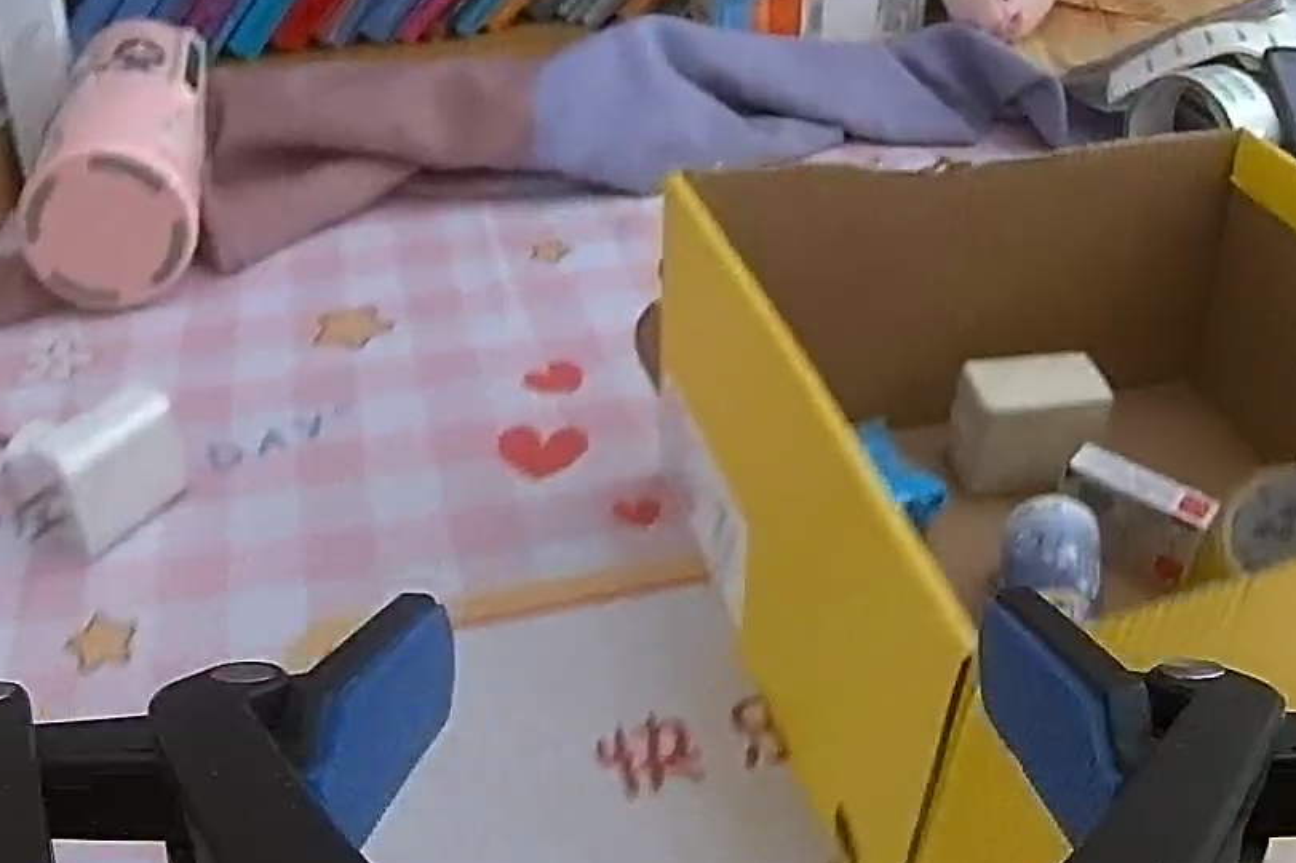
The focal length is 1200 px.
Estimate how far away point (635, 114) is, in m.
0.631
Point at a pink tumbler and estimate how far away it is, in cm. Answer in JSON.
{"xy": [115, 194], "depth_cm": 48.4}
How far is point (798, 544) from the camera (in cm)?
29.4
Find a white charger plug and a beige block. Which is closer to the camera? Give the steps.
White charger plug: at (101, 472), depth ~ 36.9 cm
Beige block: at (1031, 411), depth ~ 41.1 cm
Comparison: 36.9 < 41.1
Closer: white charger plug
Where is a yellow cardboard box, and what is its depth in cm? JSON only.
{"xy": [842, 584], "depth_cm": 26.6}
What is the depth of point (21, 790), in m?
0.072
